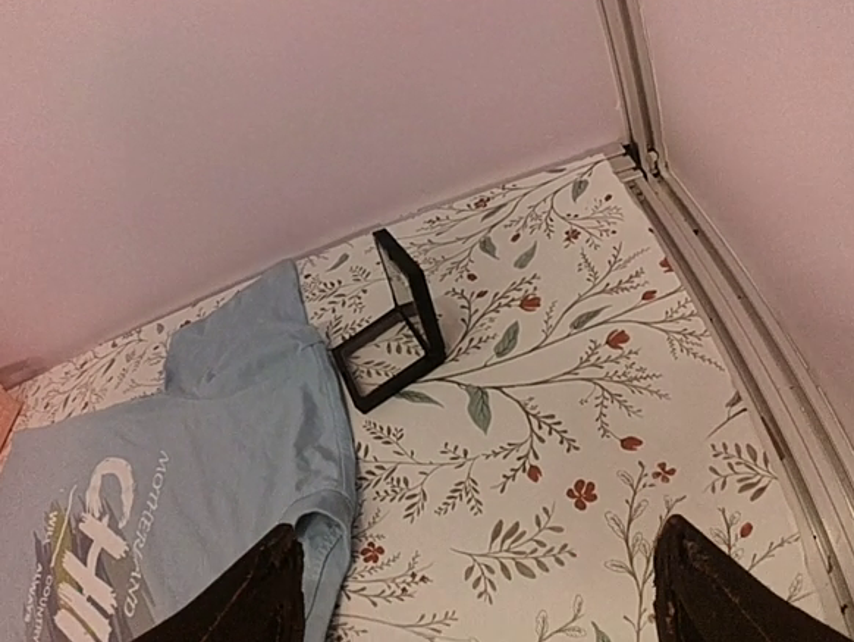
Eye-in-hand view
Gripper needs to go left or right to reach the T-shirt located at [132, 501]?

left

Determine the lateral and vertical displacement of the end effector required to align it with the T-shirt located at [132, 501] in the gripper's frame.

30.6 cm left and 23.2 cm down

